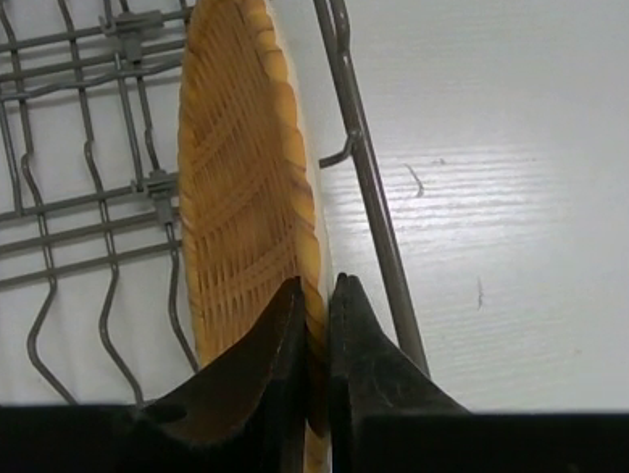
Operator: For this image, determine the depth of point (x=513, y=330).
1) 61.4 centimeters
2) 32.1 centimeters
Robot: 2) 32.1 centimeters
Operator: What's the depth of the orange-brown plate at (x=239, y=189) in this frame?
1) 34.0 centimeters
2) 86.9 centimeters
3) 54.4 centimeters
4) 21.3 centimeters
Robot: 4) 21.3 centimeters
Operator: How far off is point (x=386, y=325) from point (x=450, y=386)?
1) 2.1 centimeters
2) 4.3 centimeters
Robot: 2) 4.3 centimeters
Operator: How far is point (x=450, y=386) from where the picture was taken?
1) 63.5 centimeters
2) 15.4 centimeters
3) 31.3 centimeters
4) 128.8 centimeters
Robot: 3) 31.3 centimeters
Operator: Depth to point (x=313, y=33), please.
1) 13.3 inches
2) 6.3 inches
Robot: 1) 13.3 inches
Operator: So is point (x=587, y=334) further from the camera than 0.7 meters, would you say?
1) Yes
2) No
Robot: 2) No
